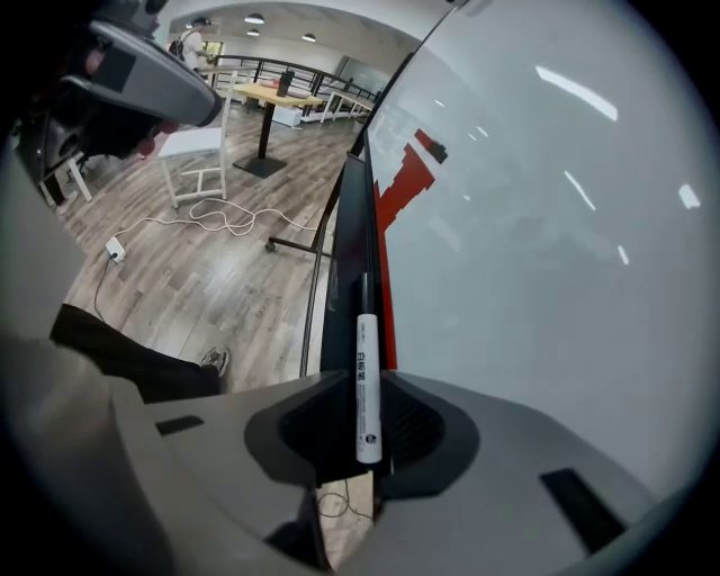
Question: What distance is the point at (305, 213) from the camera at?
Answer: 130.8 centimeters

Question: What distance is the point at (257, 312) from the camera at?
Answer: 83.6 centimeters

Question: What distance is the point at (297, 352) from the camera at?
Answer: 85.7 centimeters

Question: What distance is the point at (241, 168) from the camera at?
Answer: 117.1 centimeters

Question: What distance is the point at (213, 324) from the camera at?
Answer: 69.3 centimeters

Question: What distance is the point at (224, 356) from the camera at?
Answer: 66.7 centimeters

